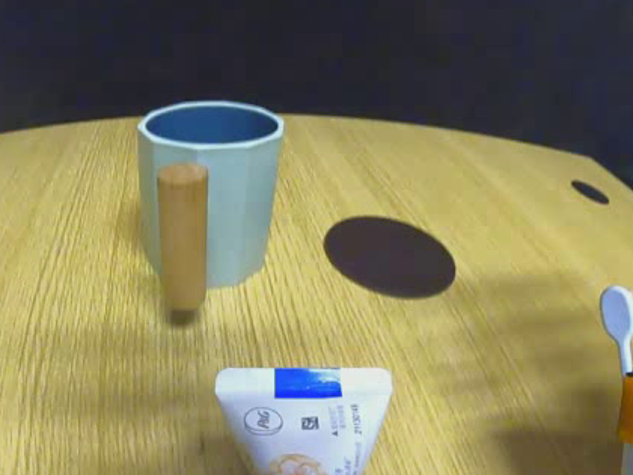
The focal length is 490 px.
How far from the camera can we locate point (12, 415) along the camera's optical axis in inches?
7.12

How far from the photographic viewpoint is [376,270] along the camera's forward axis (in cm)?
30.9

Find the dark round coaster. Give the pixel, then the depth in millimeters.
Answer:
[389,257], 323 millimeters

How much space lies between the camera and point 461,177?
45.3cm

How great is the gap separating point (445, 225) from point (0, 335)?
0.320 m

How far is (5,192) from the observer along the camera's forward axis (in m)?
0.337

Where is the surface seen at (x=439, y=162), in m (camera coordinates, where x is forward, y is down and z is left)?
(0.469, -0.090, -0.120)

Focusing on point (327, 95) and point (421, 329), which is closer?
point (421, 329)

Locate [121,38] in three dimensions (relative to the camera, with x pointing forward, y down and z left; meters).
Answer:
(0.389, -0.222, 0.169)

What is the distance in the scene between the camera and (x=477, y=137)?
1.826ft

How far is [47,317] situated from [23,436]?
0.269 ft

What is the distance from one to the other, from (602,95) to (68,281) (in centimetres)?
58.7

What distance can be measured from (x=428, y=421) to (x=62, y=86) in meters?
0.452

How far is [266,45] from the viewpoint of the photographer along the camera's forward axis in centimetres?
42.2

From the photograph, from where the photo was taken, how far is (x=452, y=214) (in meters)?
0.389

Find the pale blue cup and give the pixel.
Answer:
[219,193]

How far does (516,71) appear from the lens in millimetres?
464

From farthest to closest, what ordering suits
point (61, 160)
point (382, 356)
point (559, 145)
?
point (559, 145) → point (61, 160) → point (382, 356)

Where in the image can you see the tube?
(302, 465)

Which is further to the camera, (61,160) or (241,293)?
(61,160)
